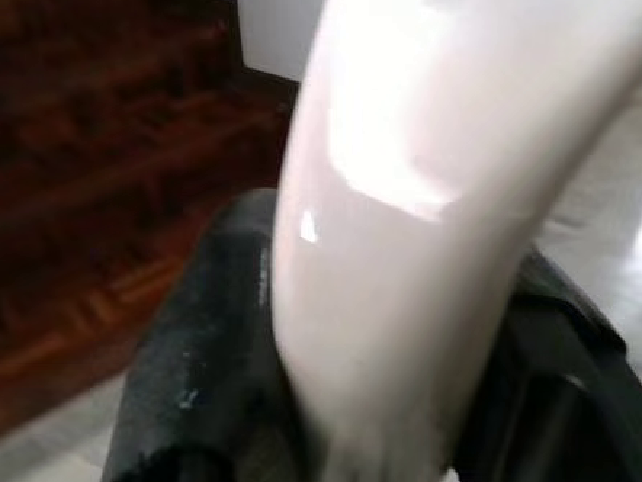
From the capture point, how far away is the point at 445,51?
71 mm

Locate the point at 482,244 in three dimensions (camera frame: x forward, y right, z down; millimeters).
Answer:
(77, 21, 0)

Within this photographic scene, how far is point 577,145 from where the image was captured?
0.239ft

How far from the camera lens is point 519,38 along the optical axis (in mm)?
67

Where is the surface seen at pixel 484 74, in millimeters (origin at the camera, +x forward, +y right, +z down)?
(70, 19, -20)

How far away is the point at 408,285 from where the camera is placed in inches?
3.03

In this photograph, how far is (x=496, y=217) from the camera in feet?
0.248

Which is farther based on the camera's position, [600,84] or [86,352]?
[86,352]

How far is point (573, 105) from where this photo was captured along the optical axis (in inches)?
2.71

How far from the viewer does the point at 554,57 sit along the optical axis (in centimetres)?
6.7

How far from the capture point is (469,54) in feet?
0.229

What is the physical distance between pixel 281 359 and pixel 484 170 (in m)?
0.033

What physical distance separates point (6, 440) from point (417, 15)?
39.09 inches

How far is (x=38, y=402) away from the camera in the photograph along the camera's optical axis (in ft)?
2.870

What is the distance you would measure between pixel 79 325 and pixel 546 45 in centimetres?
97.9

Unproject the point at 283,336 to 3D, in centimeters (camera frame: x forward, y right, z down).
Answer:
(6.5, -0.4, 1.0)
